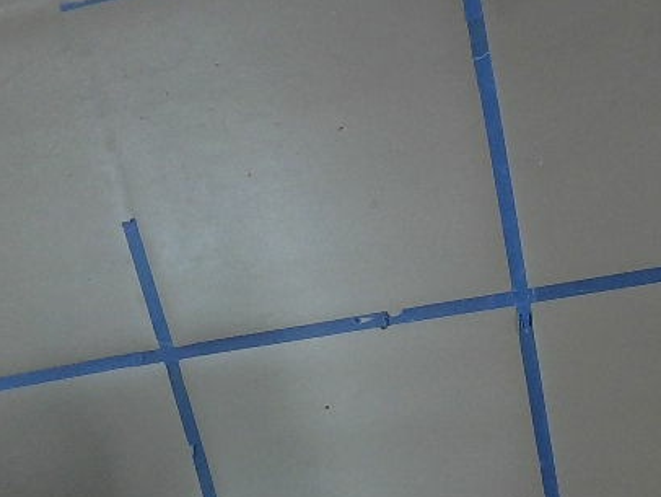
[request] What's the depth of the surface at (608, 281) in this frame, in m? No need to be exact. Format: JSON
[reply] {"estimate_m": 0.47}
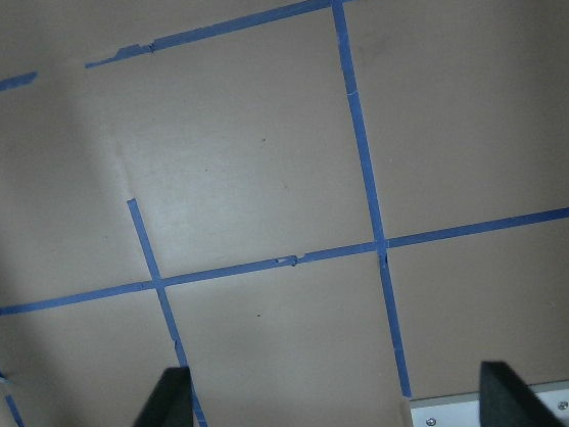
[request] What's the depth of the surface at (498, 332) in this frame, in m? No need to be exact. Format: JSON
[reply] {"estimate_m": 0.50}
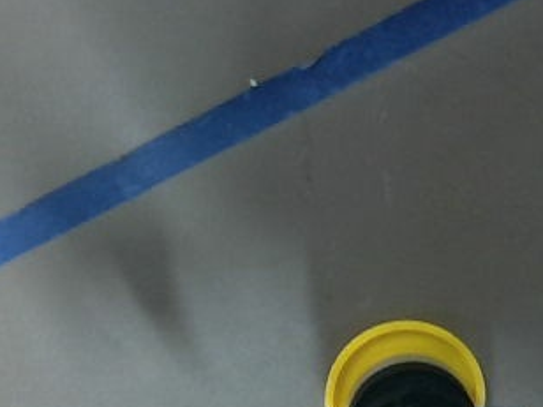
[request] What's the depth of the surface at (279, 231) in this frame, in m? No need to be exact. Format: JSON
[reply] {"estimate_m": 0.20}
